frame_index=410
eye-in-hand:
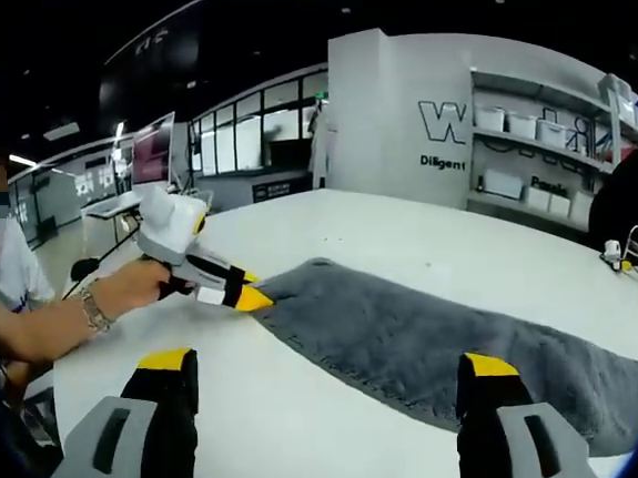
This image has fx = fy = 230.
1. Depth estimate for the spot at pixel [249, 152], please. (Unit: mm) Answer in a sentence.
Measured from the camera, the spot at pixel [249, 152] is 4633 mm away.
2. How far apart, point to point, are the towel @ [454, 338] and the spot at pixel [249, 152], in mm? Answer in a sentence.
The 3D distance between the towel @ [454, 338] and the spot at pixel [249, 152] comes to 5105 mm.
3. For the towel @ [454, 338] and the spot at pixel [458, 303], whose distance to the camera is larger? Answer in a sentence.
Ranking the towel @ [454, 338] and the spot at pixel [458, 303] by depth, the farther comes out as the spot at pixel [458, 303].
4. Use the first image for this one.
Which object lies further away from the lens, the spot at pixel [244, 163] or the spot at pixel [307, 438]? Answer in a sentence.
Seen from the camera, of the spot at pixel [244, 163] and the spot at pixel [307, 438] the further one is the spot at pixel [244, 163].
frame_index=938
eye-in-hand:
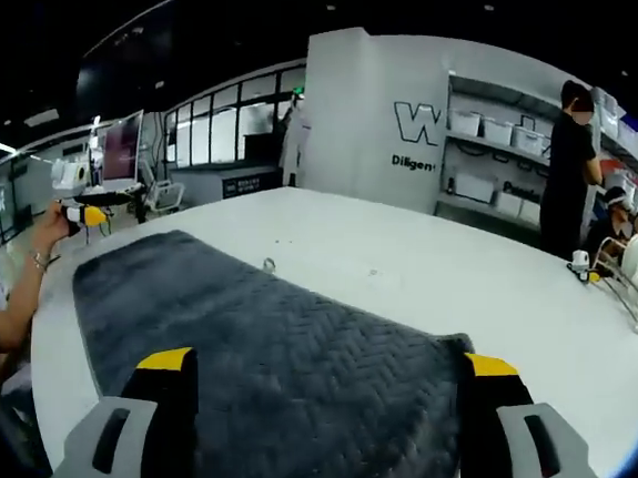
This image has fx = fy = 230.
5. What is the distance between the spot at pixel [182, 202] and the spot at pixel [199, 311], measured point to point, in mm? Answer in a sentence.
The real-world distance between the spot at pixel [182, 202] and the spot at pixel [199, 311] is approximately 2575 mm.
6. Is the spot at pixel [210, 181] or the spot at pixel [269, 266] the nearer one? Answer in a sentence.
Of the spot at pixel [210, 181] and the spot at pixel [269, 266], the one in front from the camera's view is the spot at pixel [269, 266].
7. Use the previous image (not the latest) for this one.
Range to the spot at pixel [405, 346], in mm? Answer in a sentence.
The spot at pixel [405, 346] lies at roughly 215 mm from the camera.
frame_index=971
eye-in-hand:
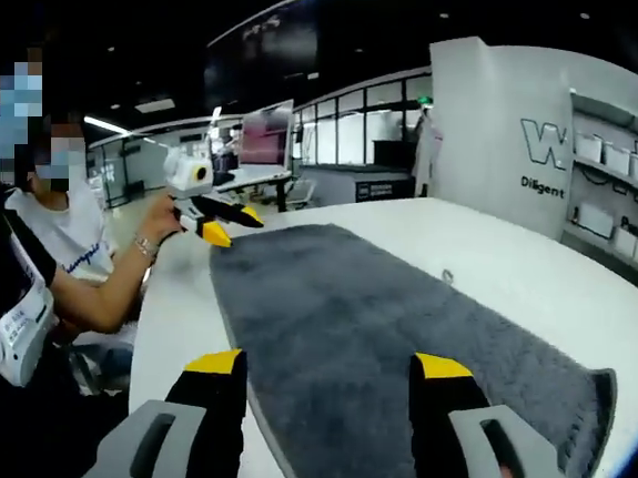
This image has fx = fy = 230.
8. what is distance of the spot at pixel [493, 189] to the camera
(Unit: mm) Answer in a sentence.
The camera is separated from the spot at pixel [493, 189] by 1982 mm.
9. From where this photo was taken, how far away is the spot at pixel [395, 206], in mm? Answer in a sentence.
Looking through the camera, the spot at pixel [395, 206] is about 863 mm away.
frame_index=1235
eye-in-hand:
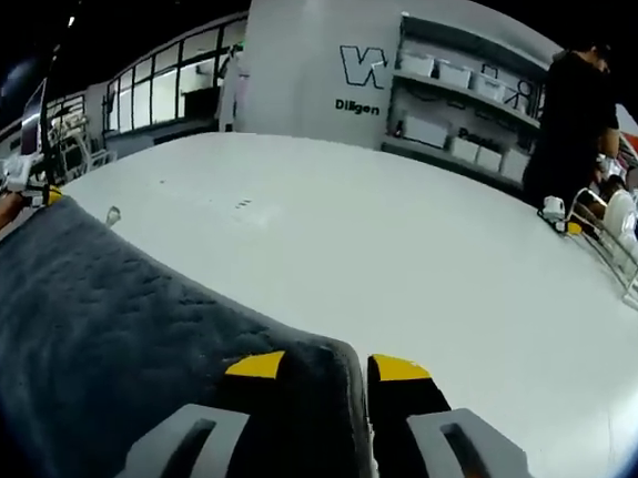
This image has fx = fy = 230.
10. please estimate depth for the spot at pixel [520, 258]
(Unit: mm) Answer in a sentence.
The range from the camera to the spot at pixel [520, 258] is 245 mm.
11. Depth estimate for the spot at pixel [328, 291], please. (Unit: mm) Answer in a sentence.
The z-distance from the camera to the spot at pixel [328, 291] is 174 mm.
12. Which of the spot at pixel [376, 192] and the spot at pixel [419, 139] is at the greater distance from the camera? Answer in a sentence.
Of the spot at pixel [376, 192] and the spot at pixel [419, 139], the one sitting further away is the spot at pixel [419, 139].
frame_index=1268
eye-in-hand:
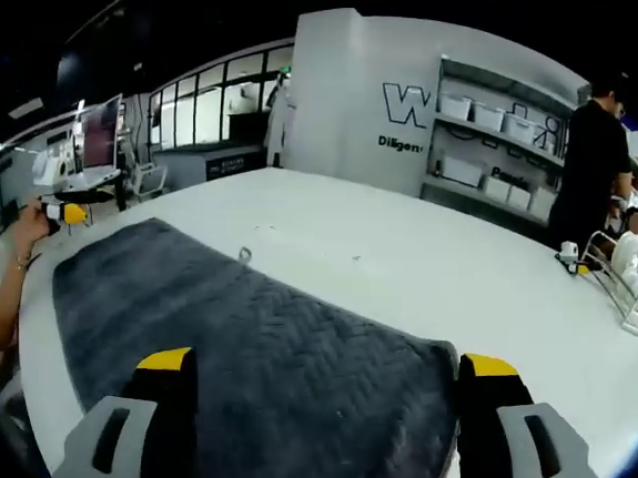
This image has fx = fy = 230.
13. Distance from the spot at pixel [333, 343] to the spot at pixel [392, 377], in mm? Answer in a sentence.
A string stretched from the spot at pixel [392, 377] to the spot at pixel [333, 343] would measure 76 mm.
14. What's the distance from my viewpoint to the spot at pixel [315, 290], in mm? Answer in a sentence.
The spot at pixel [315, 290] lies at roughly 335 mm from the camera.
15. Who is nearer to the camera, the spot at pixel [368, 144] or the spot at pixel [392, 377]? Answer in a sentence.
For the spot at pixel [368, 144] versus the spot at pixel [392, 377], closer to the camera is the spot at pixel [392, 377].
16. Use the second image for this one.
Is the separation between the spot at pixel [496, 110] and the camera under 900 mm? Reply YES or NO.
NO
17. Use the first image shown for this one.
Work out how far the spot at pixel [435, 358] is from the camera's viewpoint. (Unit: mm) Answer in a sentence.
From the lens, the spot at pixel [435, 358] is about 193 mm away.
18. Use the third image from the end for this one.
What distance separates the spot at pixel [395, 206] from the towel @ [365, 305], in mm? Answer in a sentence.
The spot at pixel [395, 206] and the towel @ [365, 305] are 645 mm apart.
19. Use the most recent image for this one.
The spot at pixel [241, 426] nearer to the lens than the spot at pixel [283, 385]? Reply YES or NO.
YES
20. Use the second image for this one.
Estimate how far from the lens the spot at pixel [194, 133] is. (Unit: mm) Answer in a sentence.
From where the picture was taken, the spot at pixel [194, 133] is about 4792 mm away.
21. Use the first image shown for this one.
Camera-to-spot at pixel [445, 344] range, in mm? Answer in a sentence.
In camera coordinates, the spot at pixel [445, 344] has a depth of 209 mm.
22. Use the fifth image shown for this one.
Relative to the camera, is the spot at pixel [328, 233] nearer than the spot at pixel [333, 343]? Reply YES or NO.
NO
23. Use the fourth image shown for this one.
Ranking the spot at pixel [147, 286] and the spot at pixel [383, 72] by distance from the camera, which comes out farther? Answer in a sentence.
Of the spot at pixel [147, 286] and the spot at pixel [383, 72], the one farther from the camera is the spot at pixel [383, 72].
